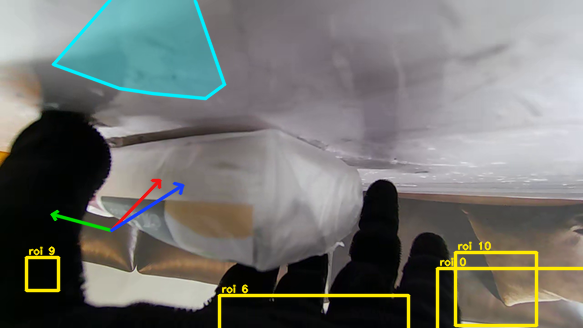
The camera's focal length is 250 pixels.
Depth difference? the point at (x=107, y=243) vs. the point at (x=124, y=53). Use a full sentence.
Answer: The point at (x=107, y=243) sits deeper in the scene than the point at (x=124, y=53), by 48.2 cm.
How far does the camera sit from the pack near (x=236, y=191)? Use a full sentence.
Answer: Relative to the camera, the pack near (x=236, y=191) sits at a depth of 6.8 cm.
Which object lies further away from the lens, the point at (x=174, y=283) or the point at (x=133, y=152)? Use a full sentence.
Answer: Of the point at (x=174, y=283) and the point at (x=133, y=152), the one farther from the camera is the point at (x=174, y=283).
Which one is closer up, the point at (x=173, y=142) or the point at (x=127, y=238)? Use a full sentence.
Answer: Checking the point at (x=173, y=142) against the point at (x=127, y=238), the one with less depth is the point at (x=173, y=142).
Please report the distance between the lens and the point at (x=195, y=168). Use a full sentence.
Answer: The point at (x=195, y=168) has a depth from the camera of 7.6 cm.
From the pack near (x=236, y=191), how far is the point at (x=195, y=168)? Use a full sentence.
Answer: Between the pack near (x=236, y=191) and the point at (x=195, y=168), the distance is 1.7 cm.
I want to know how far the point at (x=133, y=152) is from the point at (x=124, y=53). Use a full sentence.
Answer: distance from the point at (x=133, y=152) to the point at (x=124, y=53) is roughly 6.5 cm
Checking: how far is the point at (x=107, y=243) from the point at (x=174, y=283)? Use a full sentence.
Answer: The distance from the point at (x=107, y=243) to the point at (x=174, y=283) is 18.0 cm.
